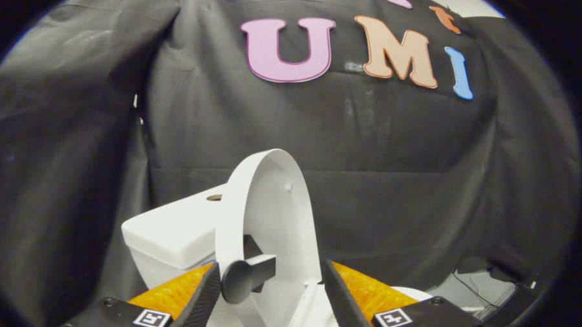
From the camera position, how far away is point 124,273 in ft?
1.00

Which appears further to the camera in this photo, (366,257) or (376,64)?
(366,257)

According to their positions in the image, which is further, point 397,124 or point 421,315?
point 397,124

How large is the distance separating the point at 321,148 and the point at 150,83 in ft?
2.03

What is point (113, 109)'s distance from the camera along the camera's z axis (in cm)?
37.2

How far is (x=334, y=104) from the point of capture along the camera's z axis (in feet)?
2.09

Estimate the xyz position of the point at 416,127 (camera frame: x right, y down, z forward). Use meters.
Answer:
(0.459, -0.163, 0.673)

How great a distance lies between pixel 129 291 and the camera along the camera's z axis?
27.3 centimetres

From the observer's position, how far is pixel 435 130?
682mm

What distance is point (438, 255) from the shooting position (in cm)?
74.7

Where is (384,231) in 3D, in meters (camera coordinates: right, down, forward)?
(0.363, 0.287, 0.713)

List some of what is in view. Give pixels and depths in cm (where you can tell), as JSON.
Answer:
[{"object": "white tank", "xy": [174, 235], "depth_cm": 17.9}, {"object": "dark box", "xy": [515, 303]}, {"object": "dark round knob handle", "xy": [243, 277]}]

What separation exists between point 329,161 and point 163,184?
0.53 metres

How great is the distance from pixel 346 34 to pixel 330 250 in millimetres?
881

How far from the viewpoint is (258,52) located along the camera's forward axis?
0.59m

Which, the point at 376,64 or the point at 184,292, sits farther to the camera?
the point at 376,64

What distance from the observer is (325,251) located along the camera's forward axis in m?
0.69

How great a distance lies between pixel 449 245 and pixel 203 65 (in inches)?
53.62
